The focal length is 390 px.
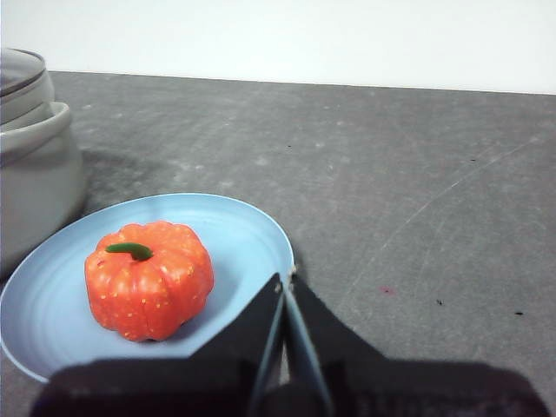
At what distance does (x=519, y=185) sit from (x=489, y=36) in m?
0.35

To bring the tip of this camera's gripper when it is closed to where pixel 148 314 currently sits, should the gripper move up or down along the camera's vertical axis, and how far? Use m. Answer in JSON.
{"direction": "down", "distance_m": 0.037}

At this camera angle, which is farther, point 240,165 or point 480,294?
point 240,165

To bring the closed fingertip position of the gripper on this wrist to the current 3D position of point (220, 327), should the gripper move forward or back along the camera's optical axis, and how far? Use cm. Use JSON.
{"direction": "forward", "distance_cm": 13.1}

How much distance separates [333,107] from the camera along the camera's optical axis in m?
0.63

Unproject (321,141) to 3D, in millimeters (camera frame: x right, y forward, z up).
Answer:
(49, 525, 89)

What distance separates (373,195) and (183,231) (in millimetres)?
217

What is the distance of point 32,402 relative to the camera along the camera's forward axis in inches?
8.89

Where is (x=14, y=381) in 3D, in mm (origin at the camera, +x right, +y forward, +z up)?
(-164, 236, -106)

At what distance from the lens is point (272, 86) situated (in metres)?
0.74

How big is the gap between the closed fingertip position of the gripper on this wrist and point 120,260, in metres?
0.15

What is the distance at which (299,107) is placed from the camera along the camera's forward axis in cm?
63.8

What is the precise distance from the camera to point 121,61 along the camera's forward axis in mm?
822

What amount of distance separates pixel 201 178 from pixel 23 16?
0.69 metres

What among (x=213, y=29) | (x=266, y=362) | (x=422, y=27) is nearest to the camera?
(x=266, y=362)

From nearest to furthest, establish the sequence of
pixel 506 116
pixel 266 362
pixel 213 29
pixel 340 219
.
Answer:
pixel 266 362
pixel 340 219
pixel 506 116
pixel 213 29

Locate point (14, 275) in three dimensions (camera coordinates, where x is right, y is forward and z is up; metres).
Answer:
(-0.190, 0.276, -0.048)

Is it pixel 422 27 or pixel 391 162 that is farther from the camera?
pixel 422 27

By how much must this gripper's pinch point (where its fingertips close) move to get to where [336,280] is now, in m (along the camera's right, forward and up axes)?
(0.040, 0.171, -0.031)

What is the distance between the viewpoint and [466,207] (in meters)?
0.38

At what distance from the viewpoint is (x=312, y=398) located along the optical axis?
0.08 meters

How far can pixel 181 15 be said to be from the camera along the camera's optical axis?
743mm

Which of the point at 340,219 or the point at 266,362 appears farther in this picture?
the point at 340,219

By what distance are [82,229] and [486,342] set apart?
0.32 metres

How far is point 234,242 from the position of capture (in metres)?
0.34

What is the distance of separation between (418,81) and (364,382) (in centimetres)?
74.0

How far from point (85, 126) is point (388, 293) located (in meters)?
0.51
